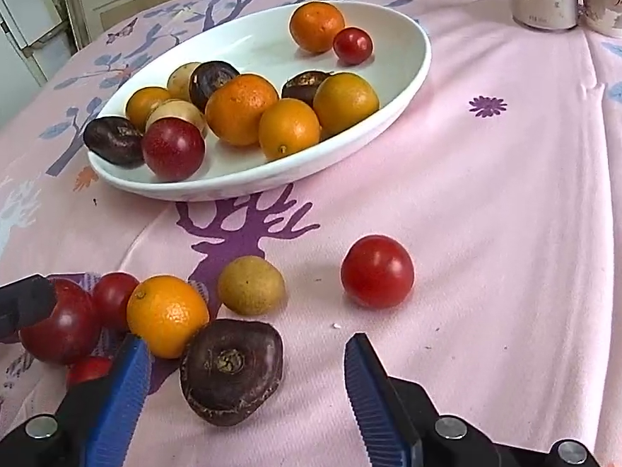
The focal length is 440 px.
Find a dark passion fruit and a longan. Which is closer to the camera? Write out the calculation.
Dark passion fruit: pixel (232, 371), depth ≈ 16.1 cm
Longan: pixel (251, 284), depth ≈ 18.4 cm
Depths: 16.1 < 18.4
Answer: dark passion fruit
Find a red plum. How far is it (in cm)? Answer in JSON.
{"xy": [62, 325], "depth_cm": 17.3}
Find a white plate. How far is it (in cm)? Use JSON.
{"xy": [389, 62], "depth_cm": 28.7}
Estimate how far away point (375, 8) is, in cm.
31.0
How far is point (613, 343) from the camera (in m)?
0.122
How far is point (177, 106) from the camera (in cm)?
28.4
